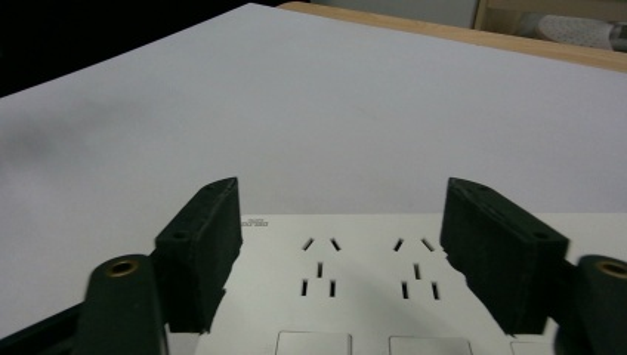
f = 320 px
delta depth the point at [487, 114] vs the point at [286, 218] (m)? 0.085 m.
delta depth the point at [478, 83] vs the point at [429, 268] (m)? 0.151 m.
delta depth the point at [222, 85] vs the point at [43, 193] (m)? 0.101 m.
